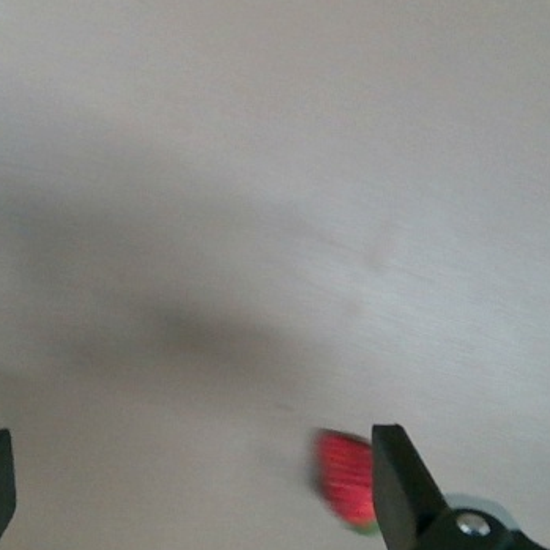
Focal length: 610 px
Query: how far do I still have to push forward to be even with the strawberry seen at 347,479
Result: 6.1 cm
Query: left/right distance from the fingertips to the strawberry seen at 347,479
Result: 5.4 cm right
